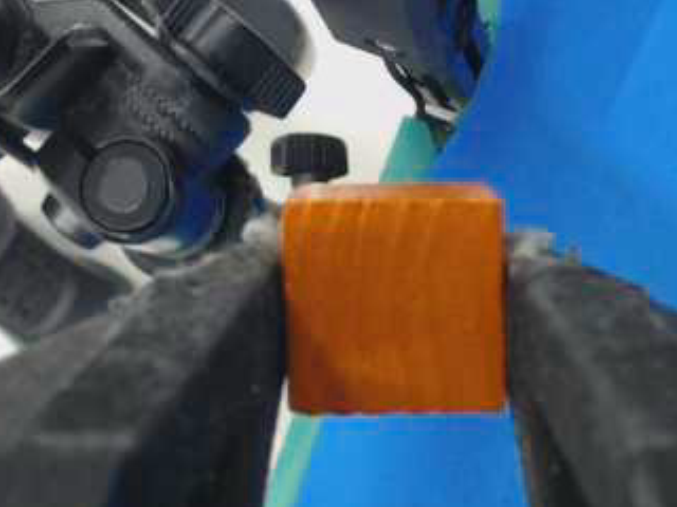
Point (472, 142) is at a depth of 0.44 m.
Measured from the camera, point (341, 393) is 0.16 m away.
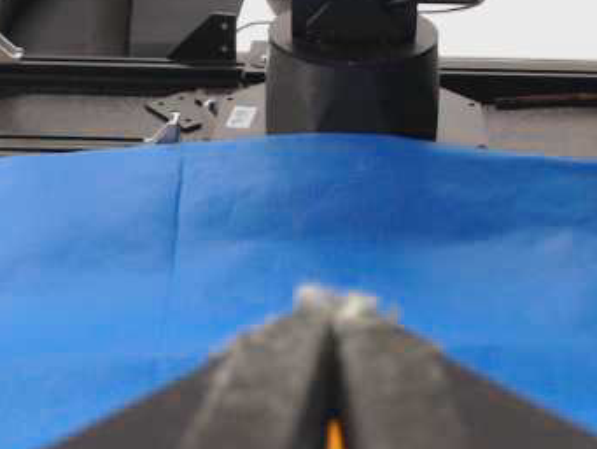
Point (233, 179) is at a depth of 0.80 m.
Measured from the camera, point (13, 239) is 0.75 m away.
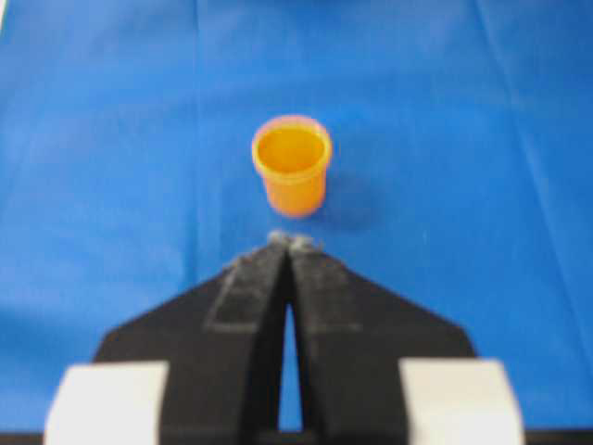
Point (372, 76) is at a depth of 0.58 m.
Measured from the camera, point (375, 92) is 0.57 m away.
